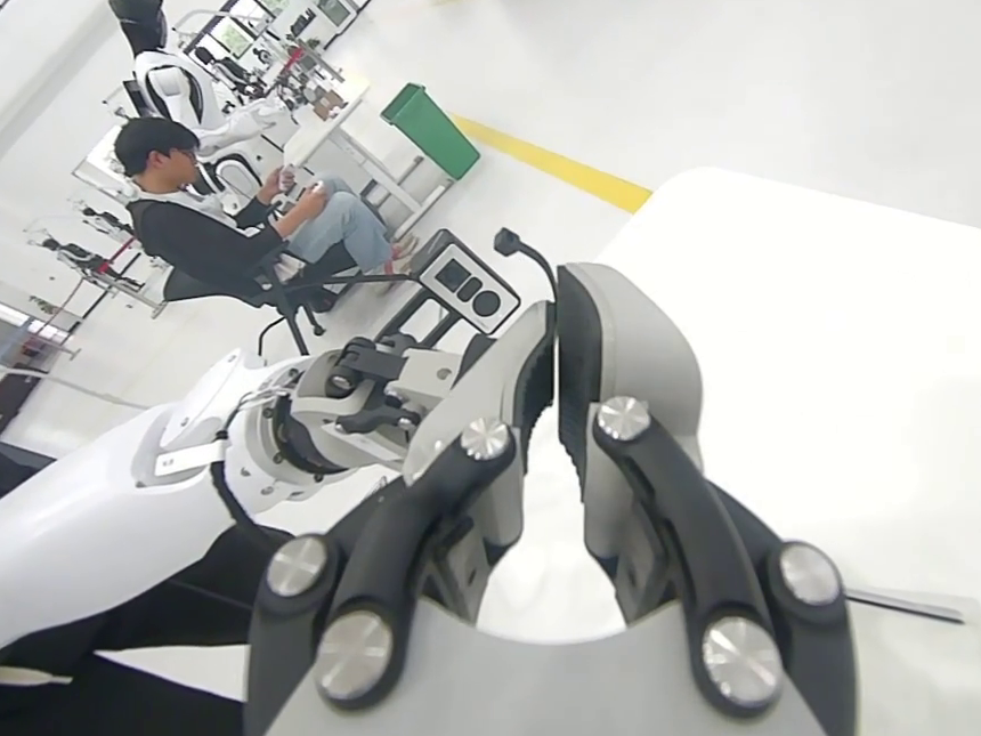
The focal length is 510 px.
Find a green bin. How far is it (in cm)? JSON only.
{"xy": [410, 111], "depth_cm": 253.5}
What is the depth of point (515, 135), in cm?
263.2
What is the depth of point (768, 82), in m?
1.631
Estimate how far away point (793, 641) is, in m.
0.063
